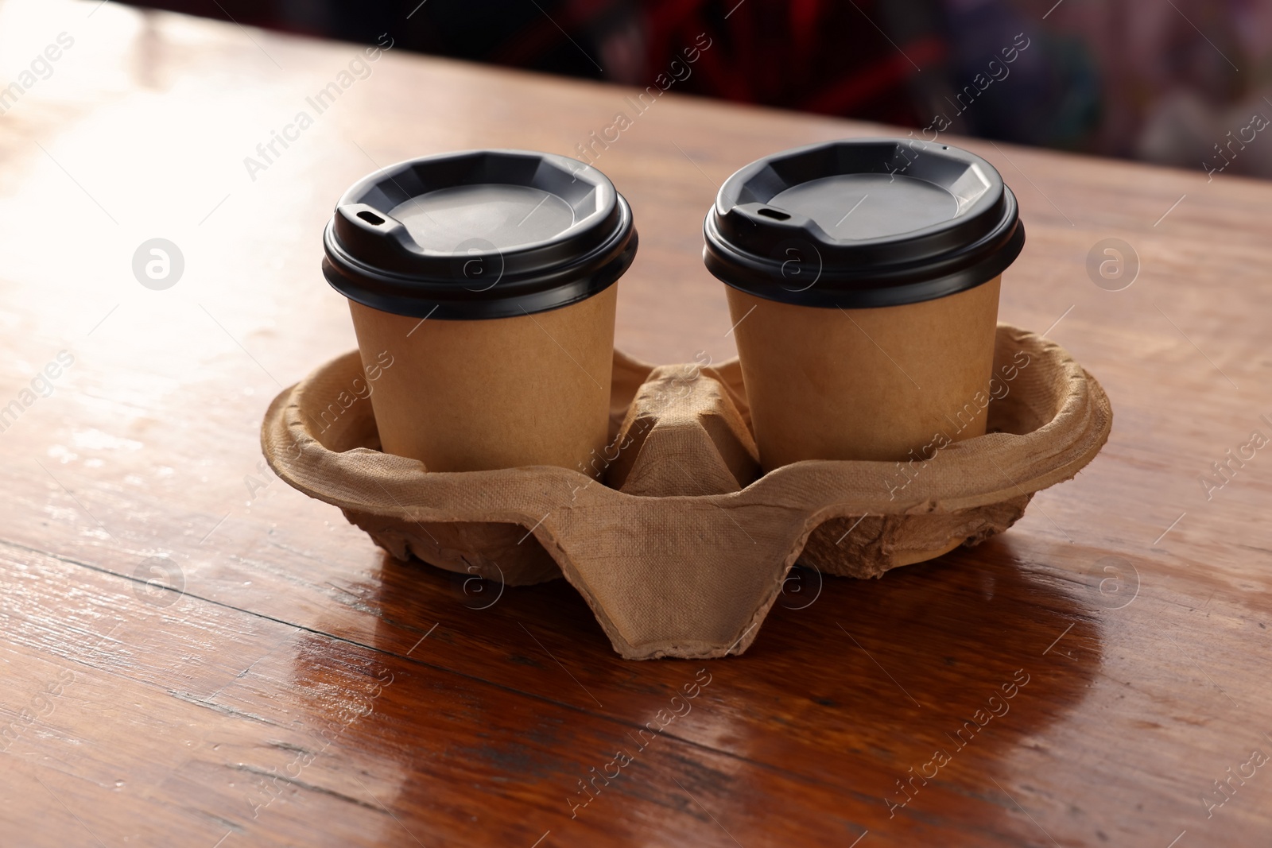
Prompt: Find the distance between the cardboard cup holder and the camera. Give it in cm. Leave out the unit.
Response: 49.4

Prompt: Measure the straight-line distance from the black plastic lid at pixel (862, 225) to the paper coffee cup at pixel (864, 294). Give it in cm. Leave out the unit.
Response: 2.2

Prompt: I want to know how far the paper coffee cup at pixel (864, 294) is from the camera. Give it in cm. Leave out the unit.
Response: 46.2

Prompt: How far from the camera would you say pixel (451, 211) is, in cm? Leave out the unit.
Response: 48.9

Prompt: Find the depth of pixel (951, 560). Give it in cm. Leave out the unit.
Response: 51.8

Prompt: Measure the cardboard cup holder at pixel (693, 496) to pixel (352, 220), straight line. Give it in cm. Leave out the unit.
Response: 11.7

Prompt: the depth at the black plastic lid at pixel (862, 225), in cm? Leave out the unit.
Response: 47.3

Prompt: Depth of pixel (352, 220) from the viewer, in cm? Leave out the unit.
Response: 47.3

